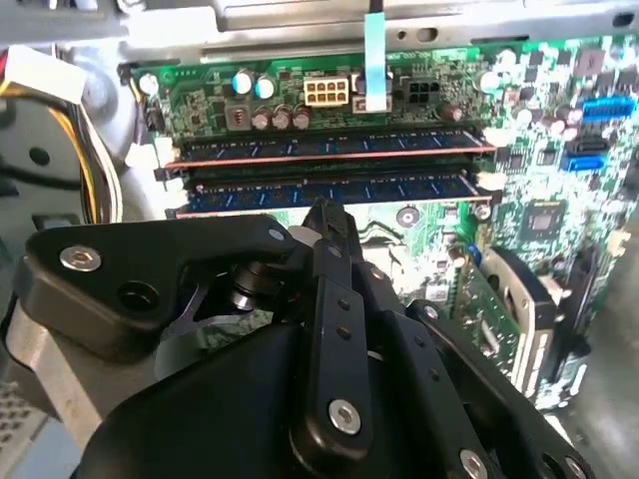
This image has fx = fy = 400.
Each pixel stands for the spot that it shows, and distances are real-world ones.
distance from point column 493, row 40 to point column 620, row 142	8 cm
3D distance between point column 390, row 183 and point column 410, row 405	12 cm
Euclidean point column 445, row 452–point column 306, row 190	13 cm
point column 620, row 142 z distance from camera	19 cm
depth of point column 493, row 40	18 cm
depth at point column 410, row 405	7 cm
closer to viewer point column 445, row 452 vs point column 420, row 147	Point column 445, row 452
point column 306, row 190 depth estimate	18 cm
